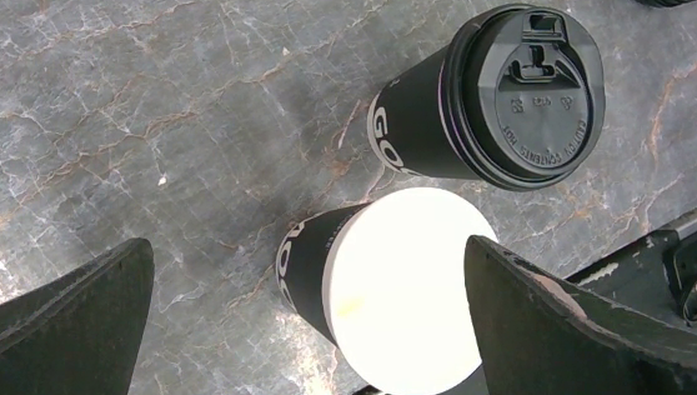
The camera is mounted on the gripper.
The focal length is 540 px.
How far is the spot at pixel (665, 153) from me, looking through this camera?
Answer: ~47.6 cm.
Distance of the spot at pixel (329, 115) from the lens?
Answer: ~33.5 cm.
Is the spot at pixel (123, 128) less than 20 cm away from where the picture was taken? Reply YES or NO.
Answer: NO.
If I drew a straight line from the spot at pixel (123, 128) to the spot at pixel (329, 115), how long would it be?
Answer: ~12.2 cm.
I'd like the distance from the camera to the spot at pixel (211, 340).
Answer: ~30.0 cm.
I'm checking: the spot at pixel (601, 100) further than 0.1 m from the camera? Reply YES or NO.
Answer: YES.
